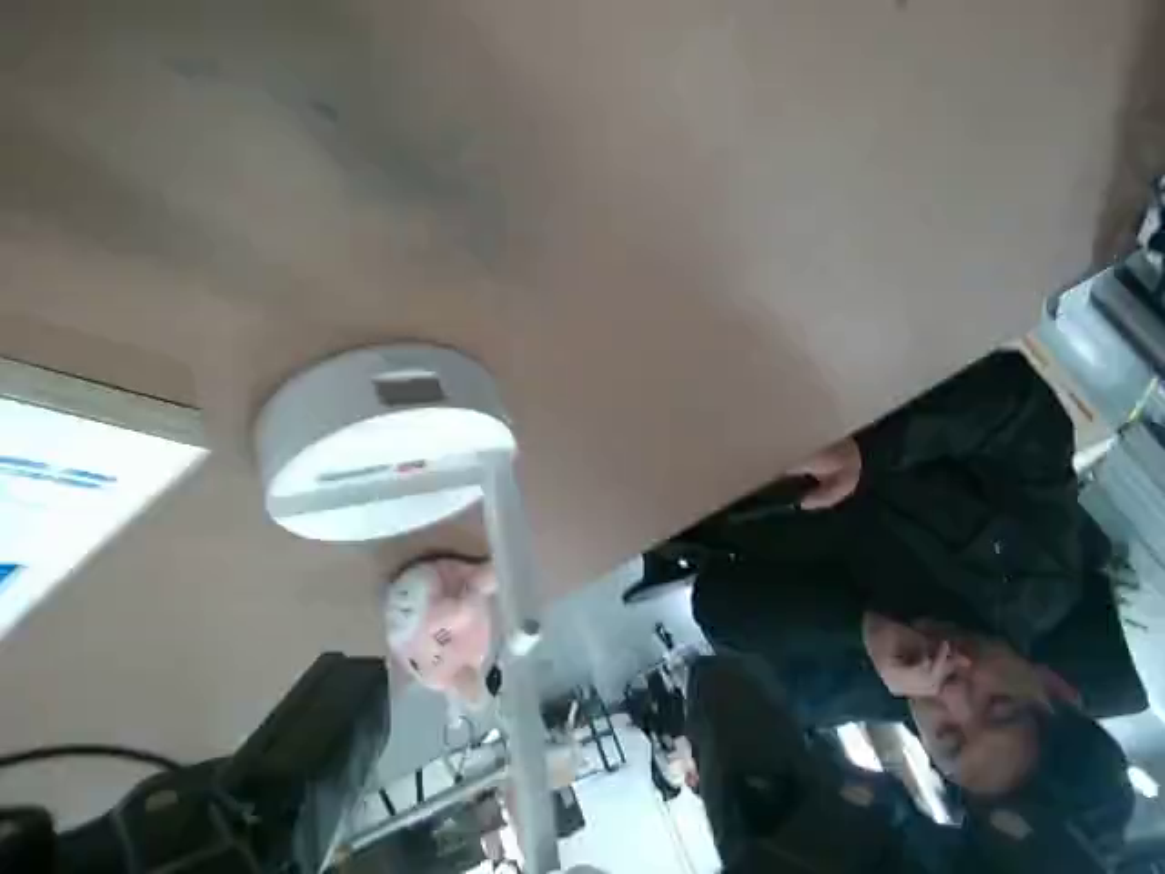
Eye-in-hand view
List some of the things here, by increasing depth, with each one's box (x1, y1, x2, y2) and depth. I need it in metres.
1. white desk lamp: [255, 344, 559, 874], 0.301 m
2. pink plush toy: [386, 555, 497, 705], 0.484 m

